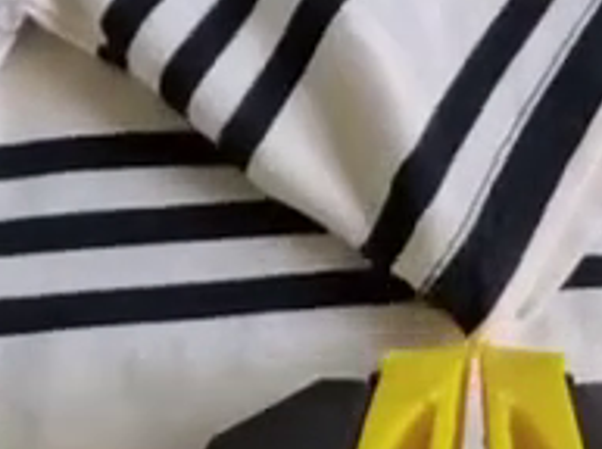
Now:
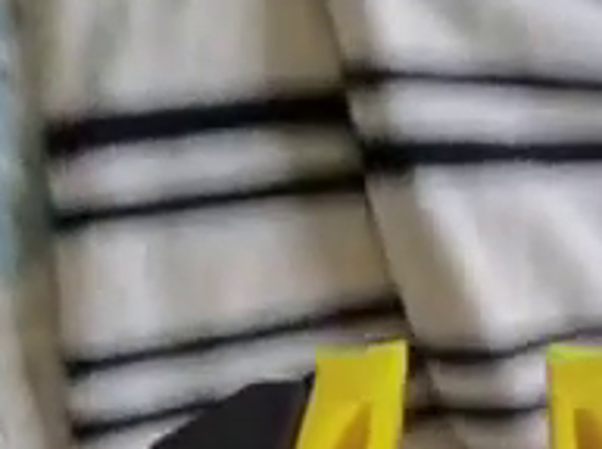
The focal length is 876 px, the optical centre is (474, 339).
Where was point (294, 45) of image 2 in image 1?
out of view
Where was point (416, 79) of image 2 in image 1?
out of view
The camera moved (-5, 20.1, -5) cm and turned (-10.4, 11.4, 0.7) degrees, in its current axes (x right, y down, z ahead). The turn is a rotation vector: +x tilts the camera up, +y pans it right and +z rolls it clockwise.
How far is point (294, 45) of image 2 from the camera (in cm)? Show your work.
In image 1: out of view, so can't triangulate
Estimated depth ≈ 20.8 cm
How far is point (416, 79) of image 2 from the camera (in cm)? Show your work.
In image 1: out of view, so can't triangulate
Estimated depth ≈ 21.6 cm
